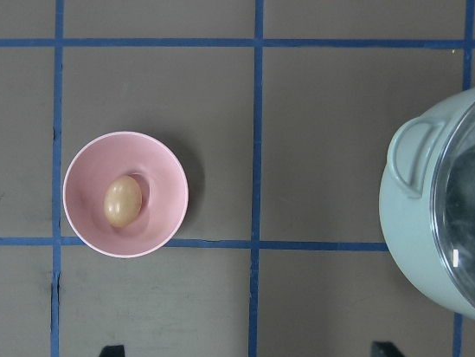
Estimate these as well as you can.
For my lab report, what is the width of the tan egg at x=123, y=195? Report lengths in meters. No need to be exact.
About 0.04 meters across.
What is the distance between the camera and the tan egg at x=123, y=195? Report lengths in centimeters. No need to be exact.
Looks like 45 centimeters.
